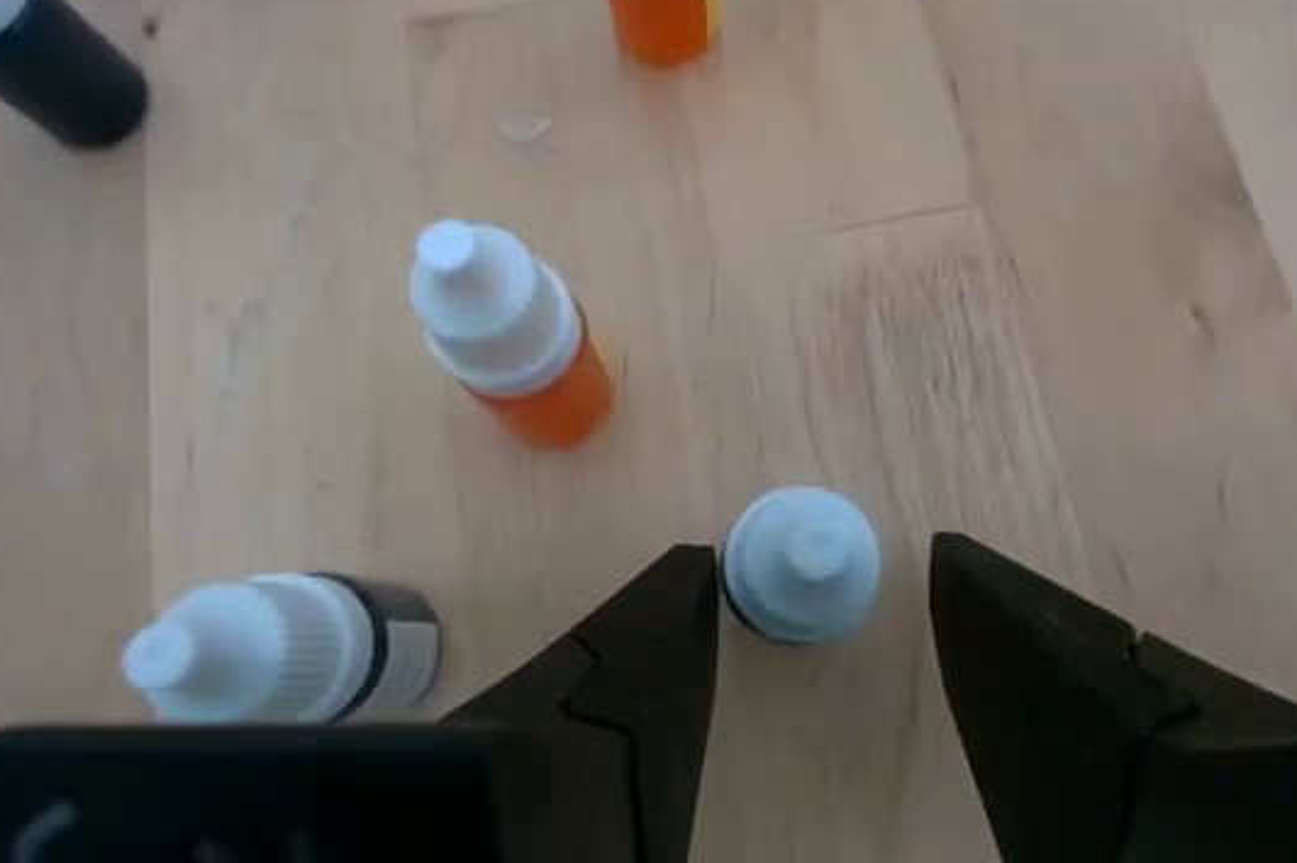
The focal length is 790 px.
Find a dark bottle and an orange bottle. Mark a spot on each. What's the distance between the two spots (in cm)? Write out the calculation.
Dark bottle: at (45, 59), depth ≈ 11.9 cm
Orange bottle: at (498, 313), depth ≈ 8.6 cm
Offset in the image plane ≈ 9.1 cm
Depth offset = 11.9 − 8.6 = 3.3 cm
Distance = √(offset in the image plane² + depth offset²) = √(9.1² + 3.3²) = 9.7 cm
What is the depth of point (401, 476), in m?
0.121
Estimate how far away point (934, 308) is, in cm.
12.9
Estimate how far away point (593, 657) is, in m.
0.069
